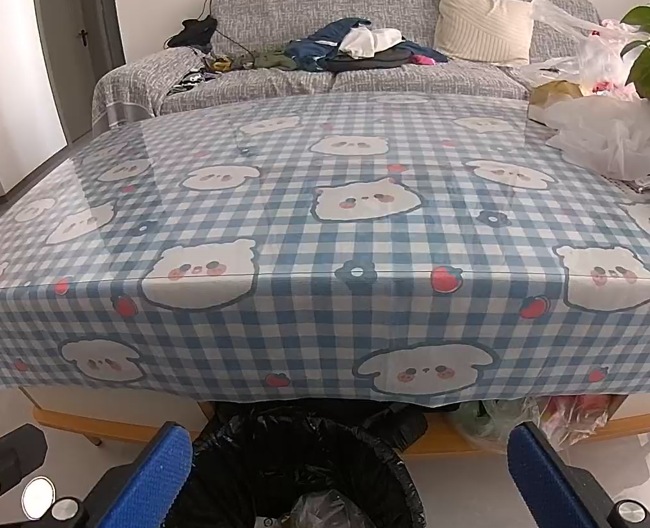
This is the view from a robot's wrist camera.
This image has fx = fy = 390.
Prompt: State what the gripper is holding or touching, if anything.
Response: The gripper is open and isn't holding anything.

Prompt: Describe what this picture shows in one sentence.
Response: A table covered with a blue and white checked cloth printed with cartoon animal faces stands in front of a grey sofa with clothes on it, while a black-lined bin sits below the table's near edge between two blue gripper fingers.

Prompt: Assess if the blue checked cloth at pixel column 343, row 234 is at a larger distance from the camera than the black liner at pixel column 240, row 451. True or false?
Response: False.

